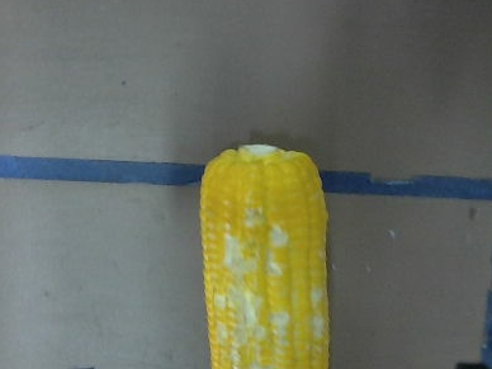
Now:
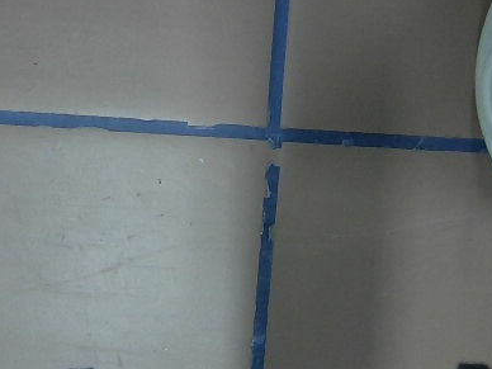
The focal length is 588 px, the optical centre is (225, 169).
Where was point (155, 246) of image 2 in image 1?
hidden
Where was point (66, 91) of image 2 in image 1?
[176, 127]
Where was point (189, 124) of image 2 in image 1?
[373, 178]
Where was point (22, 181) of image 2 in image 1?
[103, 271]
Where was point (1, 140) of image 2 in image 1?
[69, 206]
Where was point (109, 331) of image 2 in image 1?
out of view
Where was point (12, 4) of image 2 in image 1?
out of view
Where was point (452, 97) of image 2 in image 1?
out of view
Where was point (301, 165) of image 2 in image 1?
out of view
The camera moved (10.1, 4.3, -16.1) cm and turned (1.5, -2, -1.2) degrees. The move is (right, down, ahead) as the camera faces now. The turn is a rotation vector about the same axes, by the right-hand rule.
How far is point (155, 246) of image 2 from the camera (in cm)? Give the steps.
Match in image 1: hidden, so can't triangulate
Depth by eye: about 43.3 cm
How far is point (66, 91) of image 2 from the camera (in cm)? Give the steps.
Match in image 1: (176, 127)
Lens distortion: small
Without the rotation = (176, 127) rotated by (-1.5, 2, 1.2) degrees = (197, 142)
Disparity in x = 197 - 66 = 131 px
Pixels from centre = 197 - 225 = -28 px
Depth = (focal length * move right - pixels from centre * move ahead) / disparity = (588 * 10.1 - (-28) * (-16.1)) / 131 = (5938.8 - 450.8) / 131 = 5488 / 131 = 41.9 cm
